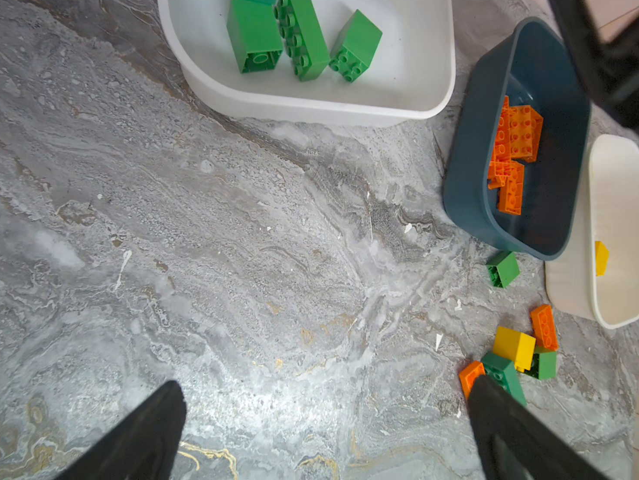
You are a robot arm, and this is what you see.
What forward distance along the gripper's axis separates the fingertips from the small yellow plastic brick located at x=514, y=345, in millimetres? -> 199 mm.
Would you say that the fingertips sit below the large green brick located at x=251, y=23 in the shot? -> Yes.
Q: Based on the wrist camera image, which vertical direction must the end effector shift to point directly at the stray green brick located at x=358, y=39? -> Up.
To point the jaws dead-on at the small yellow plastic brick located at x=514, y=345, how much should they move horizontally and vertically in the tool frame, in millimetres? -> Right by 240 mm, down by 197 mm.
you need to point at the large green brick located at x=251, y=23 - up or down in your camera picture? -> Up.
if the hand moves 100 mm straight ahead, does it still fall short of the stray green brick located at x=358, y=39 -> Yes.
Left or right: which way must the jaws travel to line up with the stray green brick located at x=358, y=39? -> Right.
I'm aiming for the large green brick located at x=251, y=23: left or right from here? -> Left.
